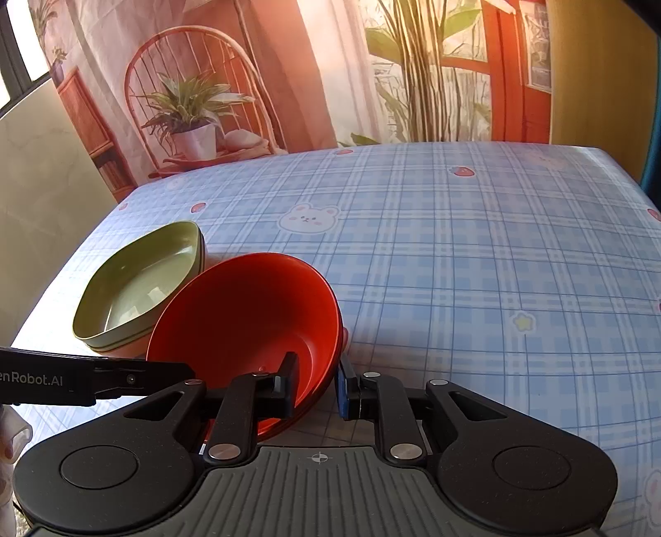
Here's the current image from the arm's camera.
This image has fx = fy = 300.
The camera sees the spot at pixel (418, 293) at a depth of 21.6 cm.
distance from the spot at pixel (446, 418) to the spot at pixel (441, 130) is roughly 50.9 cm
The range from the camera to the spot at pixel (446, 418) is 6.7 cm.
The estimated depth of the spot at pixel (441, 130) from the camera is 44.2 cm.
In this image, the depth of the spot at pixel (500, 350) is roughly 16.7 cm.
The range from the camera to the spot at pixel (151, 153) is 69.3 cm.
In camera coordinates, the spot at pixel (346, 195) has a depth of 33.2 cm.
